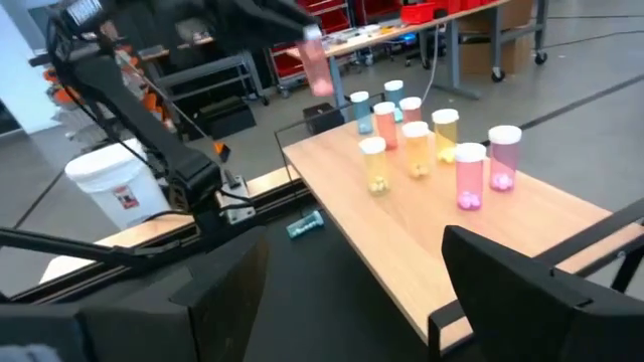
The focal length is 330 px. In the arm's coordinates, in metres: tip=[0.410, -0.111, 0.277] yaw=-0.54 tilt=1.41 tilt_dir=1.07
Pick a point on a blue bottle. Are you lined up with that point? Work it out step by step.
Blue bottle: pixel (360, 96)
Going straight down, the gripper lands: below the picture
Offset right in the picture: about 0.027 m
Offset up in the picture: about 0.397 m
Picture right, in the arm's axes = (cos(yaw), sin(yaw)) = (cos(-0.54), sin(-0.54)) = (0.858, -0.514)
Picture up, in the arm's axes = (-sin(yaw), cos(yaw)) = (0.514, 0.858)
Move = offset right * picture right + offset up * picture up = 0.027 * (0.858, -0.514) + 0.397 * (0.514, 0.858) = (0.227, 0.327) m
Target = tip + move = (0.410, -0.111) + (0.227, 0.327) = (0.637, 0.216) m
Distance to move = sqrt(0.227^2 + 0.327^2) = 0.398 m
Lined up (within 0.02 m)? 0.398 >= 0.02, so no
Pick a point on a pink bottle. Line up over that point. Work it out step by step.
Pink bottle: pixel (504, 135)
Going straight down, the gripper lands: below the picture
Offset right in the picture: about 0.141 m
Offset up in the picture: about 0.195 m
Picture right, in the arm's axes = (cos(yaw), sin(yaw)) = (cos(-0.54), sin(-0.54)) = (0.858, -0.514)
Picture up, in the arm's axes = (-sin(yaw), cos(yaw)) = (0.514, 0.858)
Move = offset right * picture right + offset up * picture up = 0.141 * (0.858, -0.514) + 0.195 * (0.514, 0.858) = (0.221, 0.095) m
Target = tip + move = (0.410, -0.111) + (0.221, 0.095) = (0.631, -0.016) m
Distance to move = sqrt(0.221^2 + 0.095^2) = 0.241 m
Lined up before the move (within 0.02 m)? 0.241 >= 0.02, so no
